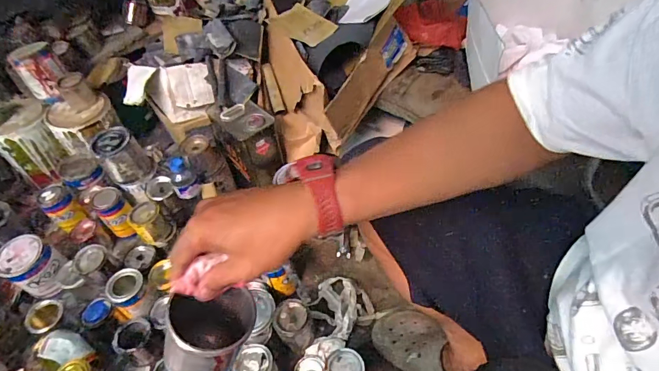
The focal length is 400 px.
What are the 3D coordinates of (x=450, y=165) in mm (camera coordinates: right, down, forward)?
(107, -18, 357)

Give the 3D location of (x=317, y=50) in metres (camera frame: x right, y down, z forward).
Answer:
(-0.028, -0.306, 0.911)

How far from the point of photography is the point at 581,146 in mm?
331

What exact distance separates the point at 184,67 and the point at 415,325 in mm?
778

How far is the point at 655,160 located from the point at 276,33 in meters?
0.857

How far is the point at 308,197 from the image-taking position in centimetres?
35.0

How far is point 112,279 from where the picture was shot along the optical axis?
820 millimetres

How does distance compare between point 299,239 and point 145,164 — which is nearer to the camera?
point 299,239

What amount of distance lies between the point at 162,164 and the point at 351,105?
0.626 m

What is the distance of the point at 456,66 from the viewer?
104.8 cm

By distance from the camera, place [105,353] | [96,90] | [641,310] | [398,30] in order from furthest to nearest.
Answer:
[96,90], [398,30], [105,353], [641,310]

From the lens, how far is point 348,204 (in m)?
0.353

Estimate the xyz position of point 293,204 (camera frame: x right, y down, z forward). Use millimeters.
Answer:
(-31, 17, 349)

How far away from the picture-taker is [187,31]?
1.011 metres

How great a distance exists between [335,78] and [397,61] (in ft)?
0.563

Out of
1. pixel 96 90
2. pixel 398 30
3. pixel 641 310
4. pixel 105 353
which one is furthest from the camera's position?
pixel 96 90

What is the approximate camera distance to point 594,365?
0.347 meters

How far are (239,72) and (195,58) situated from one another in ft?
0.349

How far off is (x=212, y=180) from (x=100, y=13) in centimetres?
74.2

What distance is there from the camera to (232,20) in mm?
967

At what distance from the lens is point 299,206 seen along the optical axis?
1.141 feet

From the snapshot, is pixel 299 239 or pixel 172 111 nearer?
pixel 299 239

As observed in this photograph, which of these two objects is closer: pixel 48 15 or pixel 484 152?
pixel 484 152
